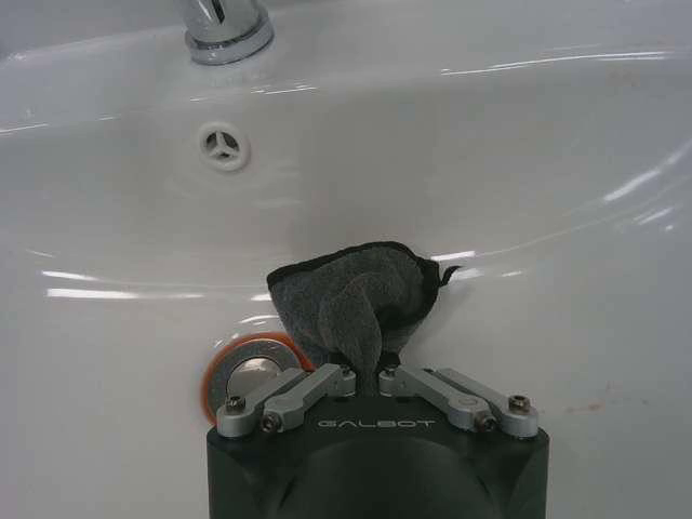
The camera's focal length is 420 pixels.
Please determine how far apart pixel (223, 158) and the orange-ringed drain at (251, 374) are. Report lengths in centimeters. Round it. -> 12 cm.
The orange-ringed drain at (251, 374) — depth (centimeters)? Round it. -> 25 cm.
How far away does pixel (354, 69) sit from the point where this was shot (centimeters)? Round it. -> 21 cm.
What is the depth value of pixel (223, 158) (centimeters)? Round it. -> 22 cm.
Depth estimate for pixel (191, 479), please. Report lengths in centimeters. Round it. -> 22 cm.
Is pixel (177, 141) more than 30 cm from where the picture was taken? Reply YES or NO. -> NO.
